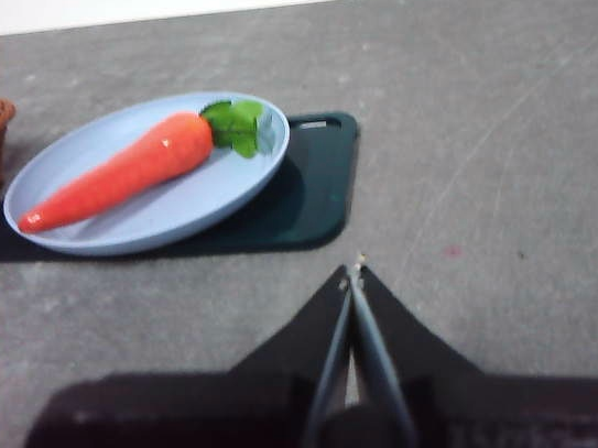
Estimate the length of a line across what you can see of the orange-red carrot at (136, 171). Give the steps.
True span ≈ 12.4 cm
Opposite edges: (51, 228), (209, 124)
Span in the image = √((209 − 51)² + (228 − 124)²) = 189 px
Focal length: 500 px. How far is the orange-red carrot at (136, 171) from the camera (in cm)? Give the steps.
Depth = focal length × true span ÷ span in the image = 500 × 12.4 ÷ 189 = 32.8 cm
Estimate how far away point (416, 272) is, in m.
0.28
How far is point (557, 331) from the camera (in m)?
0.24
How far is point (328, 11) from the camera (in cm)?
68.9
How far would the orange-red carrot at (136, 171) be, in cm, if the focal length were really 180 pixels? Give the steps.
Depth = focal length × true span ÷ span in the image = 180 × 12.4 ÷ 189 = 11.8 cm
